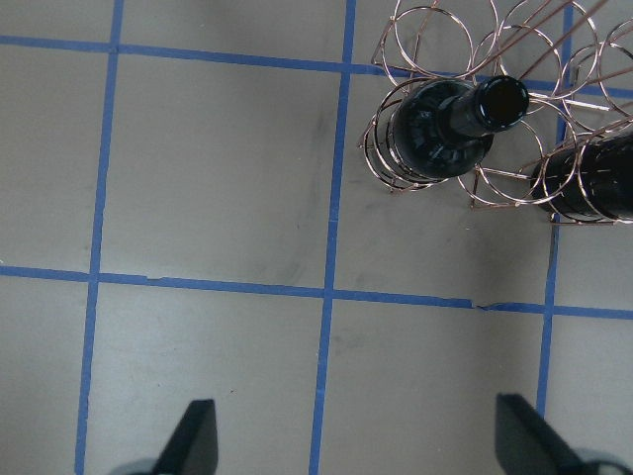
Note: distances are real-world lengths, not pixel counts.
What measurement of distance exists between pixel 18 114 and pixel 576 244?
1.969 ft

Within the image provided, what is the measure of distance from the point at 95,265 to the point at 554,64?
52.7 centimetres

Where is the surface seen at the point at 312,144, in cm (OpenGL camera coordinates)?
(-1.1, 9.4, -47.8)

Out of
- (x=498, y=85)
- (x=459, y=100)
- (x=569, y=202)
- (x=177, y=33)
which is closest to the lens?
(x=498, y=85)

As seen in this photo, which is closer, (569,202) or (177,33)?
(569,202)

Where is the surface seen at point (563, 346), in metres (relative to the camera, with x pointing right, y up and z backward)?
(0.257, -0.120, -0.487)

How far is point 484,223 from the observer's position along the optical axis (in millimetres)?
484

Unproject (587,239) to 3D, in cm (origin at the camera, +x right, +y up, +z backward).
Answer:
(28.4, -0.6, -48.7)

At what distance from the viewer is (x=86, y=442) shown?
473mm

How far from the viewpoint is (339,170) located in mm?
479

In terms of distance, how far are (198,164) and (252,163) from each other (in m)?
0.056

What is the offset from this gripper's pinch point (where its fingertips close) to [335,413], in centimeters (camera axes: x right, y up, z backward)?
(0.3, -12.8, -32.1)

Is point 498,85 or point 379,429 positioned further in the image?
point 379,429

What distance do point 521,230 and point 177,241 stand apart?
362 millimetres

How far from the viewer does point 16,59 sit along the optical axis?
18.45 inches

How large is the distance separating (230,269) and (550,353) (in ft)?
1.150

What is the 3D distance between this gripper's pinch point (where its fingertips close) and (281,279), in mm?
323

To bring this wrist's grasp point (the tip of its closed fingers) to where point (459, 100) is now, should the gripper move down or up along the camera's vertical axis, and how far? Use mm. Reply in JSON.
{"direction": "up", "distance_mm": 138}

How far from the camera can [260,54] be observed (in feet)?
1.562

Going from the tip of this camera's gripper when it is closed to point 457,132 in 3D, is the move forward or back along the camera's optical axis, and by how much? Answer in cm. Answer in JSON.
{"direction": "forward", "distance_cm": 12.3}

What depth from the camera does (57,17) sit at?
1.541 feet

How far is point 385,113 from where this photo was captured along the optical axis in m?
0.480

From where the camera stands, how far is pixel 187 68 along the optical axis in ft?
1.555

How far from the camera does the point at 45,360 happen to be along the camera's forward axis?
47.1 cm

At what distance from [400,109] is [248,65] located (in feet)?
0.708

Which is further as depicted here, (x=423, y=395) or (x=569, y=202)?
(x=423, y=395)

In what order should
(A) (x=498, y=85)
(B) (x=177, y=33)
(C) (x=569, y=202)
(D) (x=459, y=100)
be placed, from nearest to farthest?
(A) (x=498, y=85) → (D) (x=459, y=100) → (C) (x=569, y=202) → (B) (x=177, y=33)
